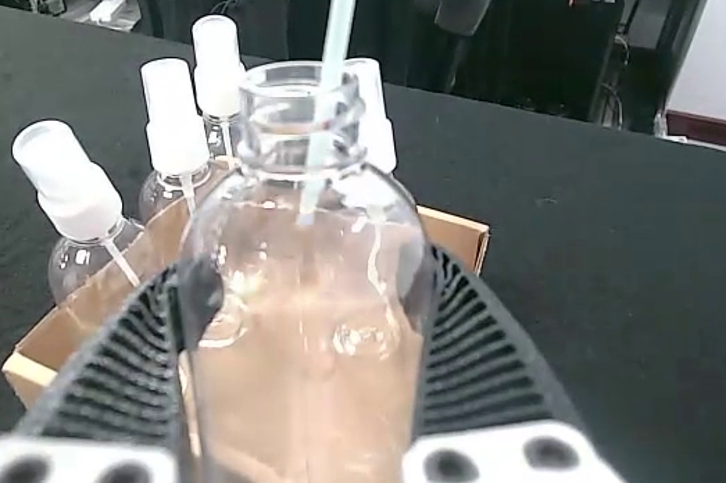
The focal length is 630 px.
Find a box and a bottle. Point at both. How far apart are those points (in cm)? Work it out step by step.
Box: at (457, 233), depth ≈ 29.8 cm
Bottle: at (326, 289), depth ≈ 10.5 cm
Difference in the image plane ≈ 6.1 cm
Depth difference = 29.8 - 10.5 = 19.3 cm
Straight-line distance = sqrt(difference in the image plane^2 + depth difference^2) = sqrt(6.1^2 + 19.3^2) = 20.2 cm
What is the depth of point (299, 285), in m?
0.105
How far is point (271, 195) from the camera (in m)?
0.105
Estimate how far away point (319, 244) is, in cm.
10.5
